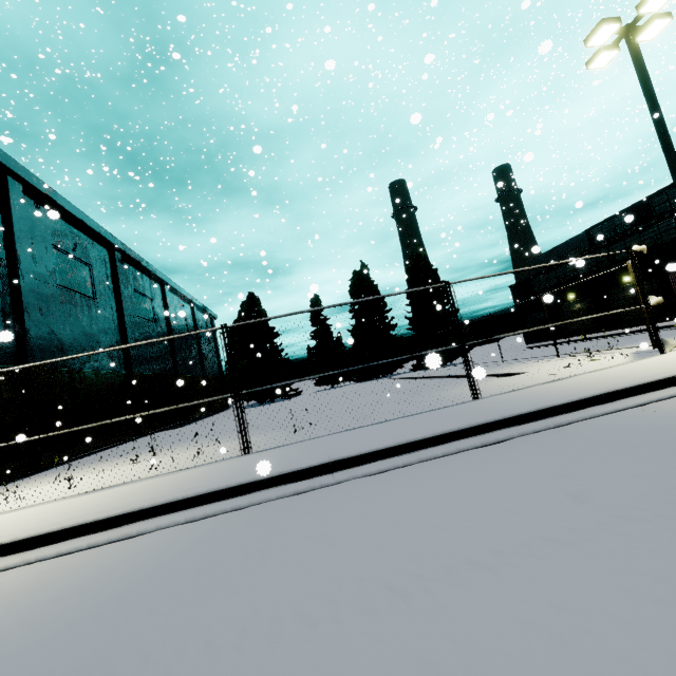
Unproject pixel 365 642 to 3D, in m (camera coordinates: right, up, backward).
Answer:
(0.17, -1.80, -2.00)

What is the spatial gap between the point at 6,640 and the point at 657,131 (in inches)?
661

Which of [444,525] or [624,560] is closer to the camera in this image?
[624,560]

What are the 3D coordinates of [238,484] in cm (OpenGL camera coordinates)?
(-154, -226, -521)

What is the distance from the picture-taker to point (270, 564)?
314 centimetres

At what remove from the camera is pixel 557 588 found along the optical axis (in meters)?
2.09

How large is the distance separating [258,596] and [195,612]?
497mm

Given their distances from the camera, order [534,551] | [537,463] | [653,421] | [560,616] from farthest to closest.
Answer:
[653,421]
[537,463]
[534,551]
[560,616]

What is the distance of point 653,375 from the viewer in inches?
252

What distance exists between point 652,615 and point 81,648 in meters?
3.73

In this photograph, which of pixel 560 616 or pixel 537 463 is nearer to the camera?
pixel 560 616

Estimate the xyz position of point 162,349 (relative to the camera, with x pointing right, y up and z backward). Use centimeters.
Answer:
(-1780, -112, -3422)

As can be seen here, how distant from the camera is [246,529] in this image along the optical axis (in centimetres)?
406

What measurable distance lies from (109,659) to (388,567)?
205cm

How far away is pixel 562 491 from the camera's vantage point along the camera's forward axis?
329cm

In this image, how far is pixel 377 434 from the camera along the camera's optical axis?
6637 millimetres

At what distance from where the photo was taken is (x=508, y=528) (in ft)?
9.39

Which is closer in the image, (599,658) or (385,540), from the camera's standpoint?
(599,658)

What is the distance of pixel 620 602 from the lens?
1892 millimetres

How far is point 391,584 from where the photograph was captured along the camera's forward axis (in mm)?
2465

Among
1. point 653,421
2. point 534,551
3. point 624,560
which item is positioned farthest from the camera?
point 653,421

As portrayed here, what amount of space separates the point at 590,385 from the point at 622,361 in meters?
3.49

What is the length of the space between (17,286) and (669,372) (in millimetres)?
24721
